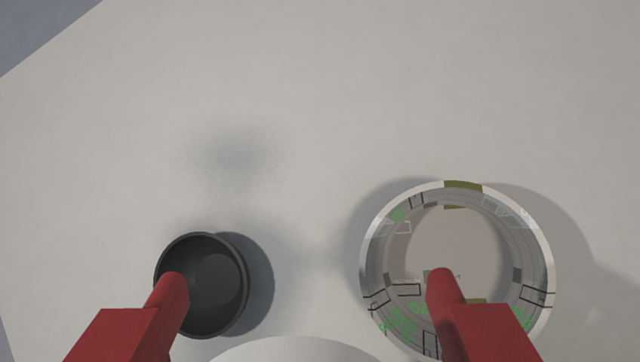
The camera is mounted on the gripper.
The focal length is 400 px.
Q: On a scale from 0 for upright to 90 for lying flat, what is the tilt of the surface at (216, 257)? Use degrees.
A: 88°
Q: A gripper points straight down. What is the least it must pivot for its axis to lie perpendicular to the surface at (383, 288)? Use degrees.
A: 77°
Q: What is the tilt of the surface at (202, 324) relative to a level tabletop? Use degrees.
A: 63°
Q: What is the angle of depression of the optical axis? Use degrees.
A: 74°
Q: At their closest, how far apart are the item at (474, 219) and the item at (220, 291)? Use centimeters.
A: 9.2 cm
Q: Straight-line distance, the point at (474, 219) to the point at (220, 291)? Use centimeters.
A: 21.5 cm
